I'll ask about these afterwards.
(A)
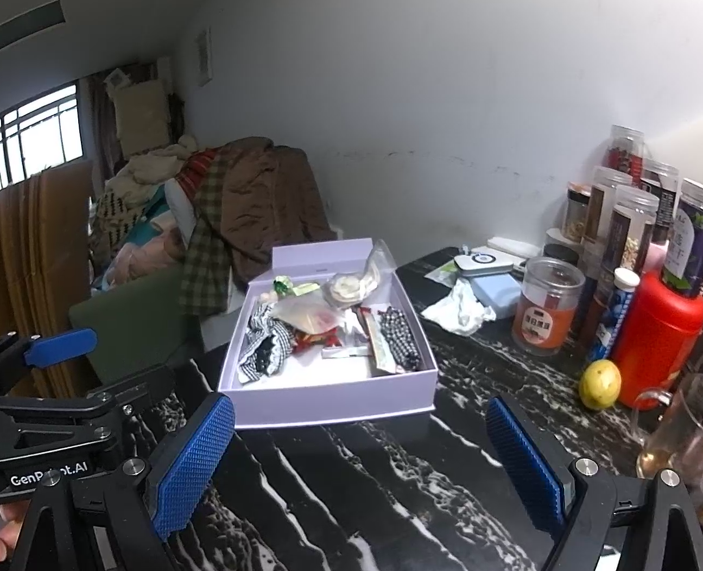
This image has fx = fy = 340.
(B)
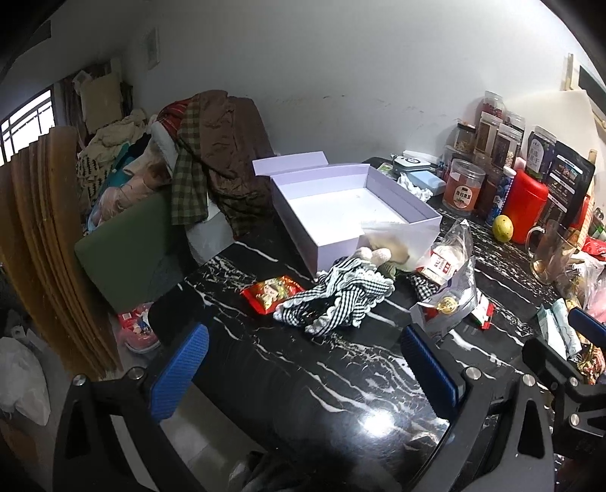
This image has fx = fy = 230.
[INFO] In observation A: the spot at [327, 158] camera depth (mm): 1006
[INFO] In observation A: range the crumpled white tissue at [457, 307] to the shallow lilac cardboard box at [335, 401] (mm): 266
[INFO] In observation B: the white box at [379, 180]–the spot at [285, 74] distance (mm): 647
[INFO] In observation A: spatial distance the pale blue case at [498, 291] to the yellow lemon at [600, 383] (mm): 231
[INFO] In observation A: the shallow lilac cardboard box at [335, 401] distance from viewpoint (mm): 314
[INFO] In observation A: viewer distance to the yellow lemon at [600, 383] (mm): 277
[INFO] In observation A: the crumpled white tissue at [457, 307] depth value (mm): 495
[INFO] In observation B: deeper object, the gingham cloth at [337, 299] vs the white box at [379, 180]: white box
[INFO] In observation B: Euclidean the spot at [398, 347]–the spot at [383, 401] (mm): 65
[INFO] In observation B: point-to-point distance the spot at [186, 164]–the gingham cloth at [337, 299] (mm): 690
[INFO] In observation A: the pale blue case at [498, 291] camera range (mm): 482
